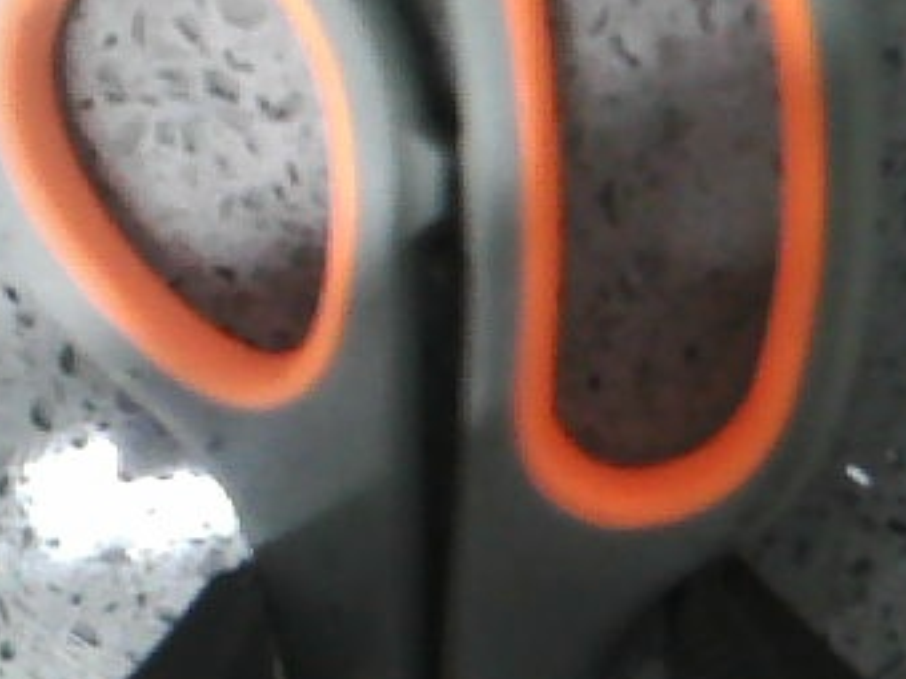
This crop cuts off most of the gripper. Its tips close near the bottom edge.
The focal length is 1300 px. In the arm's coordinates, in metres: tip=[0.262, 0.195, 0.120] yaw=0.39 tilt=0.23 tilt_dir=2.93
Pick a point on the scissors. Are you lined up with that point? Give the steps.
Scissors: pixel (451, 576)
Spot straight below the gripper: (489, 662)
Error right in the picture ≈ -0.005 m
Error up in the picture ≈ 0.007 m
Picture right, in the arm's axes = (cos(yaw), sin(yaw)) = (cos(0.39), sin(0.39)) = (0.925, 0.380)
Picture up, in the arm's axes = (-sin(yaw), cos(yaw)) = (-0.380, 0.925)
Move = error right · picture right + error up · picture up = -0.005 · (0.925, 0.380) + 0.007 · (-0.380, 0.925) = (-0.007, 0.005) m
Target = tip + move = (0.262, 0.195) + (-0.007, 0.005) = (0.255, 0.200) m
Distance to move = √((-0.007)² + 0.005²) = 0.009 m
Lined up (within 0.02 m)? 0.009 < 0.02, so yes
